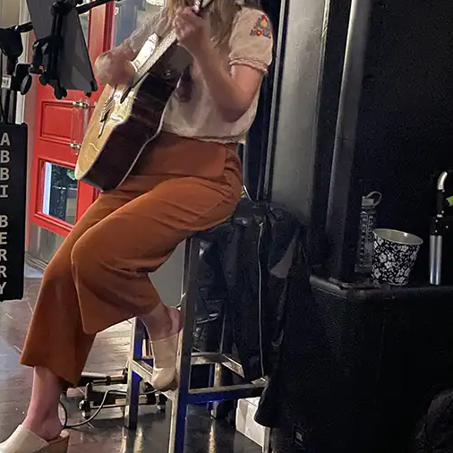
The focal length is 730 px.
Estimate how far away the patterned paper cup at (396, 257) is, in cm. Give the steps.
Endpoints: (396, 229), (396, 286)
Actual size: about 14.5 cm
Size in pixels = 286 - 229 = 57 px
Depth = focal length * actual size / size in pixels = 730 * 14.5 / 57 = 185.7 cm
